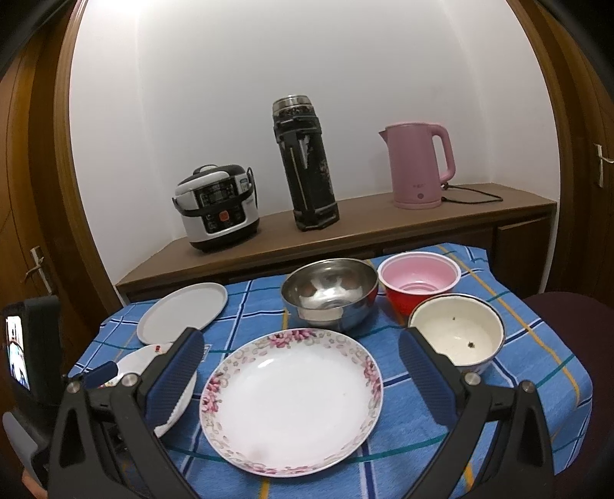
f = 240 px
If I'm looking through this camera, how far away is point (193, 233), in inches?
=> The camera is 22 inches from point (193, 233).
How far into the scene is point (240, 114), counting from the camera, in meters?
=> It's 0.71 meters away.
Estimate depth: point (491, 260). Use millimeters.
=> I'd estimate 481 millimeters.
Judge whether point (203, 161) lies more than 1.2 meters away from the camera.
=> No
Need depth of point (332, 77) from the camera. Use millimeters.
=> The depth is 643 millimeters.
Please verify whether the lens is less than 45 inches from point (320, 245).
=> Yes
